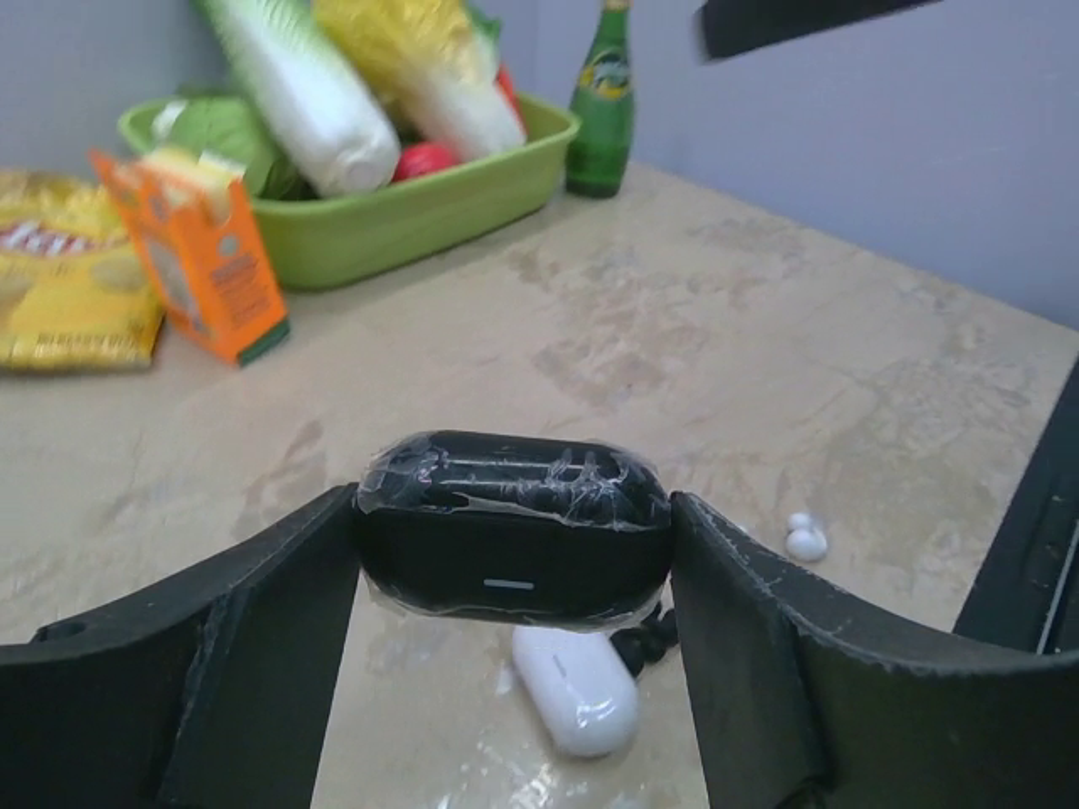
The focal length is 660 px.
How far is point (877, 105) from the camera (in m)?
0.627
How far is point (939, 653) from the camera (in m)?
0.069
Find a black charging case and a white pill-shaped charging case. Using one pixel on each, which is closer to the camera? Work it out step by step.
Black charging case: pixel (503, 530), depth ≈ 12.8 cm
White pill-shaped charging case: pixel (575, 675), depth ≈ 26.3 cm
Depths: 12.8 < 26.3
Answer: black charging case
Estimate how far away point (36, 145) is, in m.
0.526
